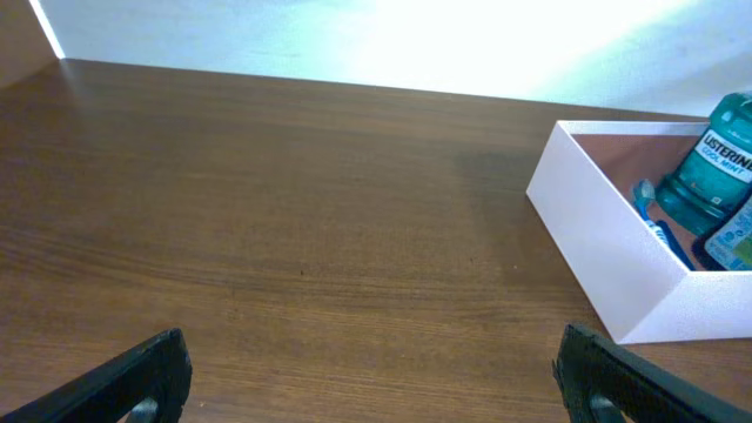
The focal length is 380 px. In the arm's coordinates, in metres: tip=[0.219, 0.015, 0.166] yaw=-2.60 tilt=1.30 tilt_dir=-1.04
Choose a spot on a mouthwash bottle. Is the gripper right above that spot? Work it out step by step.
Mouthwash bottle: at (717, 170)
Where the gripper would land: below the picture
Error right in the picture ≈ 0.340 m
Error up in the picture ≈ 0.257 m
Picture right, in the arm's axes = (cos(yaw), sin(yaw)) = (cos(-2.60), sin(-2.60)) = (-0.857, -0.516)
Picture up, in the arm's axes = (-sin(yaw), cos(yaw)) = (0.516, -0.857)
Move = error right × picture right + error up × picture up = 0.340 × (-0.857, -0.516) + 0.257 × (0.516, -0.857) = (-0.159, -0.396) m
Target = tip + move = (0.219, 0.015) + (-0.159, -0.396) = (0.060, -0.381) m
Length of the move = √((-0.159)² + (-0.396)²) = 0.427 m
Lined up (within 0.02 m)? 0.427 ≥ 0.02, so no
